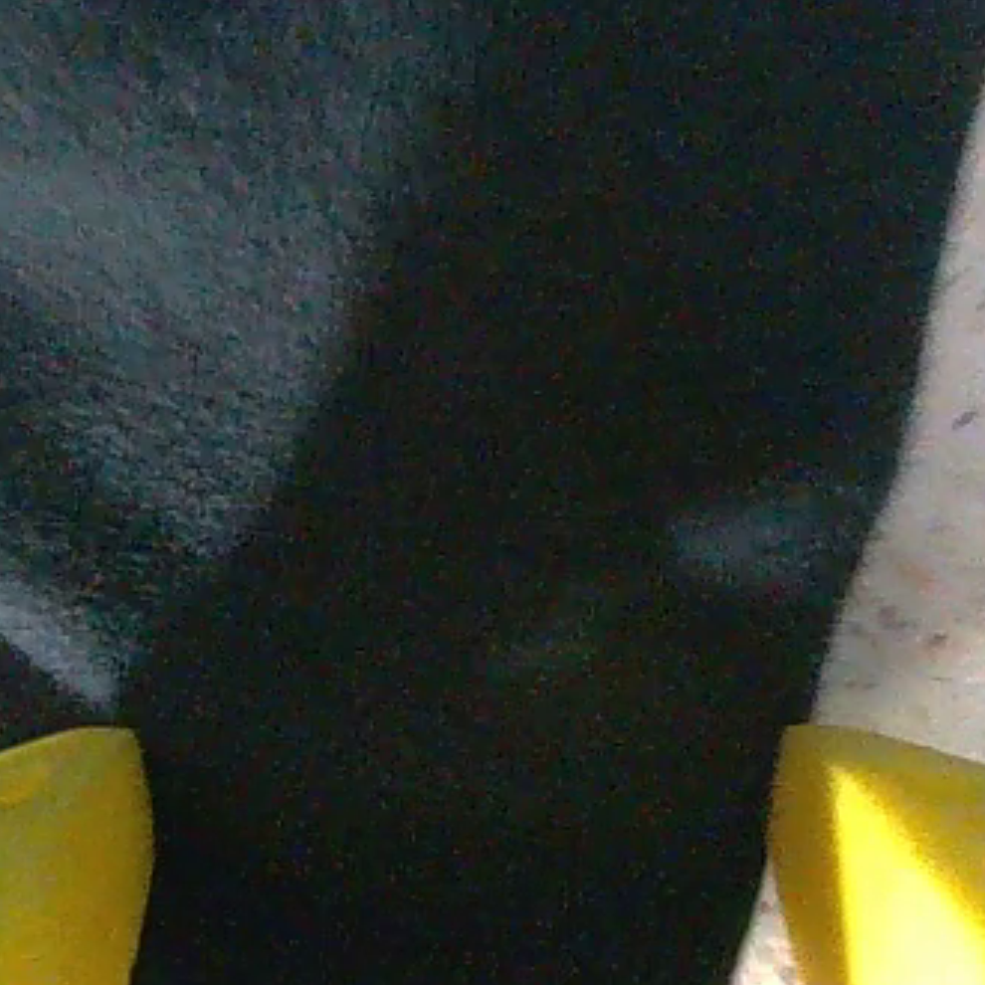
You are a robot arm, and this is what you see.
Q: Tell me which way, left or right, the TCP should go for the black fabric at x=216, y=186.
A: left
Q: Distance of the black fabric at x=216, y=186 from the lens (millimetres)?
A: 110 millimetres
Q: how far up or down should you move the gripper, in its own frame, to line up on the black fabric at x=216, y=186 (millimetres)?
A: up by 38 millimetres
